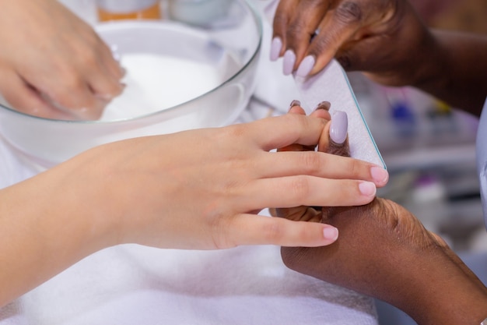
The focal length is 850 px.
Question: 4.1 cm: is the nail file @ (340, 101) wider than that? Return a boolean.
Answer: False

